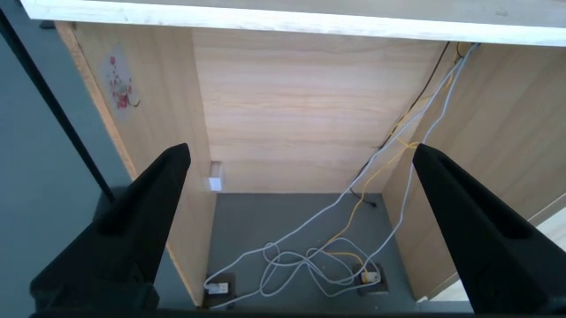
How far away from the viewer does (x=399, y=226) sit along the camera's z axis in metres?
1.21

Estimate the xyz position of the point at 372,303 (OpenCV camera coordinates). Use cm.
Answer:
(32.2, 50.2, 108.6)

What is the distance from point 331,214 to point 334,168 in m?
0.20

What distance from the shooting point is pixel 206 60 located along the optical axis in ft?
2.73

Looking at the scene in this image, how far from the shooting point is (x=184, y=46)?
2.246 feet

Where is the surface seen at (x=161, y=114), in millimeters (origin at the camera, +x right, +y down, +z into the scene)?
(-202, -85, 484)

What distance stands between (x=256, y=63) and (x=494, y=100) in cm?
63.5

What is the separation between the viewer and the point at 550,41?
251 mm

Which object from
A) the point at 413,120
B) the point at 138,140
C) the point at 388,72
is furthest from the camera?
the point at 413,120

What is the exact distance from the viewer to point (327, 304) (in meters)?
1.07

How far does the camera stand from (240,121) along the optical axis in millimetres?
1011

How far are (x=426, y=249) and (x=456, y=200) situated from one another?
1.07 metres

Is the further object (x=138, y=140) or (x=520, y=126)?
(x=520, y=126)

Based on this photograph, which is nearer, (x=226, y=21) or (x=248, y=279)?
(x=226, y=21)

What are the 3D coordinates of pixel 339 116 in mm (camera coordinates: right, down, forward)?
(188, -172, 1023)

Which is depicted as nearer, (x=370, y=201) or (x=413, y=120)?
(x=413, y=120)

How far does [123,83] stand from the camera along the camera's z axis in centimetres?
32.7

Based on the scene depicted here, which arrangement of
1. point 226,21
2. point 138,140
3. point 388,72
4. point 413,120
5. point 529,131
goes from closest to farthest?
point 226,21, point 138,140, point 529,131, point 388,72, point 413,120

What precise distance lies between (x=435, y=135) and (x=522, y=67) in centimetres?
32.7

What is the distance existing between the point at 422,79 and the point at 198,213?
2.654ft

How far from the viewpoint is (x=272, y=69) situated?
0.87 m

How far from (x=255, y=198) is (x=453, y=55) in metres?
0.90

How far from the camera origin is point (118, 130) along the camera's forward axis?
0.32 metres
